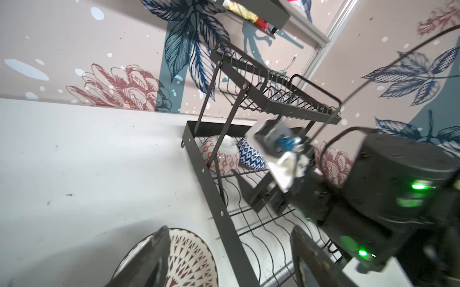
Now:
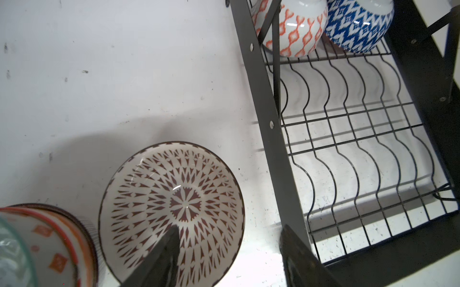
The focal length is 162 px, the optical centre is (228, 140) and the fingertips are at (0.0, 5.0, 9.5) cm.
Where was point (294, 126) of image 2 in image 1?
[235, 215]
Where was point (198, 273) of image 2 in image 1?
out of view
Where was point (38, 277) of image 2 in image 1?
out of view
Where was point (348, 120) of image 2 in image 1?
[265, 208]
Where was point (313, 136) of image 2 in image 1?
[248, 221]
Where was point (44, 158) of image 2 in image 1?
out of view
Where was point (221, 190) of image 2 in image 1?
[198, 275]
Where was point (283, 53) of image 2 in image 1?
[220, 172]
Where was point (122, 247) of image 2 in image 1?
out of view
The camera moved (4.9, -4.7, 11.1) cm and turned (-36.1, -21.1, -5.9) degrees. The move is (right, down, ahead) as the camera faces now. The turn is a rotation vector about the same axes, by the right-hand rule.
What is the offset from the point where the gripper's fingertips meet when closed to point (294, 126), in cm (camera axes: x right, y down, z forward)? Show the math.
Same point in image 1: (235, 215)
Lens distortion: small, but non-square pixels can throw off triangulation
Depth by eye ≈ 23.5 cm
Right of the camera = (x - centre x) * depth / focal length = (294 - 228) * 23.5 / 162 = 9.6 cm
Down from the camera = (y - centre y) * depth / focal length = (126 - 140) * 23.5 / 162 = -2.0 cm
Offset = (right, down, depth) - fingertips = (9.6, -2.0, 23.5) - (0.0, 5.0, 9.5) = (9.6, -7.0, 14.0) cm
Between the fingers? no
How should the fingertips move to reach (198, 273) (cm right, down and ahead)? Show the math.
Same point in image 1: out of view, so can't triangulate
Depth by eye ≈ 14.1 cm
Right of the camera ≈ -2.7 cm
Down from the camera ≈ 11.0 cm
Offset = (right, down, depth) - fingertips = (-2.7, 11.0, 14.1) - (0.0, 5.0, 9.5) = (-2.7, 6.0, 4.6) cm
Between the fingers? no
